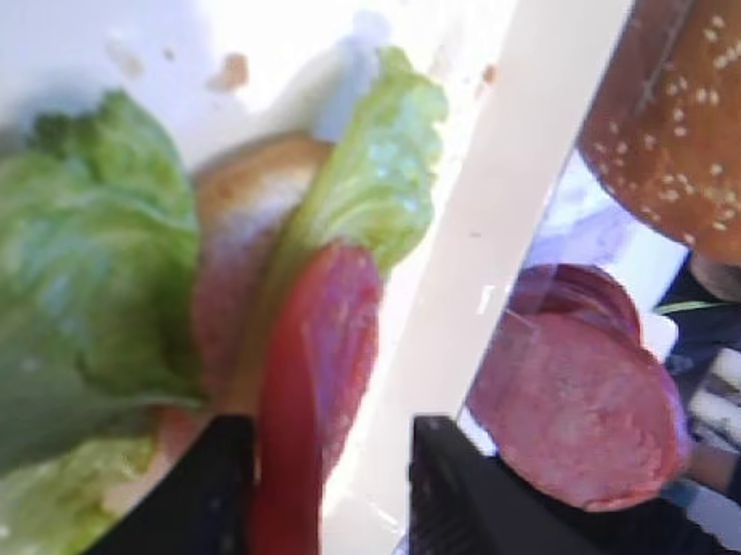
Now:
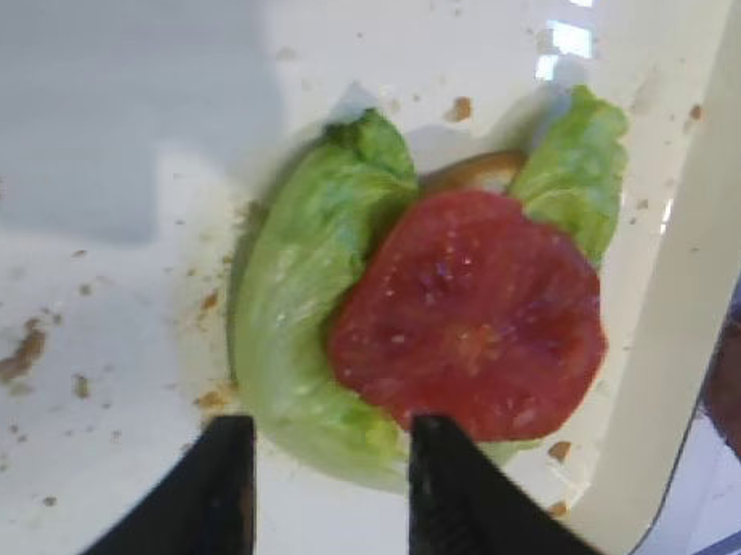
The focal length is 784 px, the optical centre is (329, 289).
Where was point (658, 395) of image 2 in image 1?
[426, 393]
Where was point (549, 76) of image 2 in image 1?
[349, 28]
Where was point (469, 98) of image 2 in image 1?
[245, 56]
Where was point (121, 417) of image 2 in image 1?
out of view
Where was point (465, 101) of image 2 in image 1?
[240, 61]
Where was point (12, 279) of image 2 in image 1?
out of view
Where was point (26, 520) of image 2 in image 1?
out of view
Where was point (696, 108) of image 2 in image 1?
[490, 69]
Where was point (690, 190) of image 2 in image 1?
[474, 167]
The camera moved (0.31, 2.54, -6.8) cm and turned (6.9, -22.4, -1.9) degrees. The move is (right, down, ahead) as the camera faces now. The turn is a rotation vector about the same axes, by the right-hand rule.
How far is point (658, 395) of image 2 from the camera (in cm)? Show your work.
In image 1: (426, 393)
Lens distortion: small
With the camera's turn undone = (426, 393) rotated by (-6.9, 22.4, 1.9) degrees = (774, 524)
Parallax in y = 524 - 395 = 129 px
Pixels from centre = 524 - 289 = 235 px
Depth = (focal length · move down - pixels from centre · move ahead) / parallax = (784 · 2.54 - 235 · (-6.8)) / 129 = (1991.36 - (-1598)) / 129 = 3589.36 / 129 = 27.8 cm
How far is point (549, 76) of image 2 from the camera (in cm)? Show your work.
In image 1: (349, 28)
Lens distortion: small
With the camera's turn undone = (349, 28) rotated by (-6.9, 22.4, 1.9) degrees = (678, 117)
Parallax in x = 678 - 549 = 129 px
Pixels from centre = 678 - 329 = 349 px
Depth = (focal length · move right - pixels from centre · move ahead) / parallax = (784 · 0.31 - 349 · (-6.8)) / 129 = (243.04 - (-2373.2)) / 129 = 2616.24 / 129 = 20.3 cm
